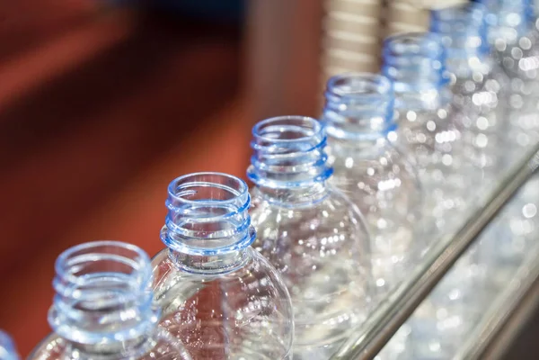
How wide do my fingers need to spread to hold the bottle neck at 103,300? Somewhere near 1.2 inches.
